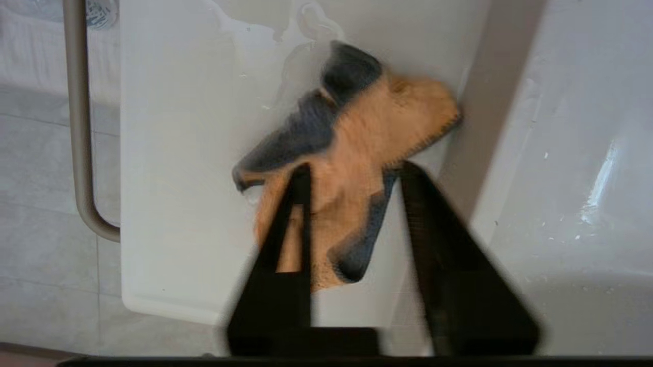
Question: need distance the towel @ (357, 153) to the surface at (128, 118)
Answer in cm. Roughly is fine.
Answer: 16

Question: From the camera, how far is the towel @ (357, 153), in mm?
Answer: 186

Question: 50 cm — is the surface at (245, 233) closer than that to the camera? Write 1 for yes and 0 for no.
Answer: 1

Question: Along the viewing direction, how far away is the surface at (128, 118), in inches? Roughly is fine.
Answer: 9

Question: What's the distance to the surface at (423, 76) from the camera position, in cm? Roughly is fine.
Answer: 20

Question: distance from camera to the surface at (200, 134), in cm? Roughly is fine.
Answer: 23

